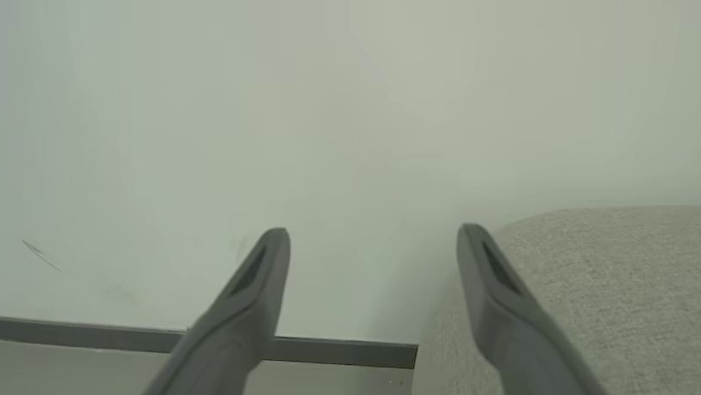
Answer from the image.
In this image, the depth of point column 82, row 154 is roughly 37.2 cm.
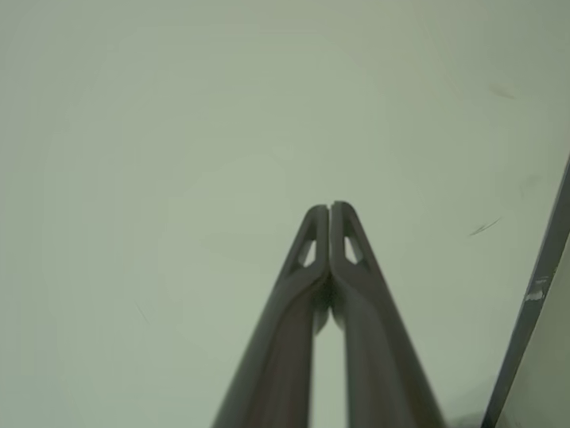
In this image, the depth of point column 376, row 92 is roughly 53.4 cm.
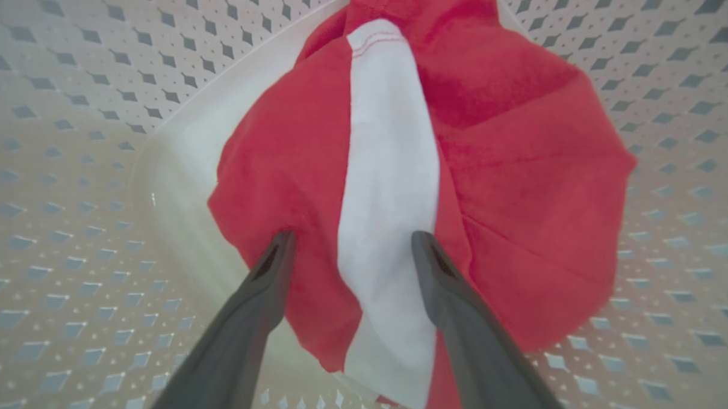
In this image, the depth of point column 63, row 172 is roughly 13.6 cm.
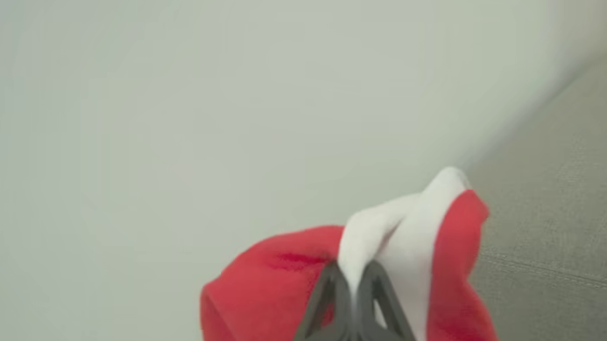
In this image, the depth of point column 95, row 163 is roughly 36.7 cm.
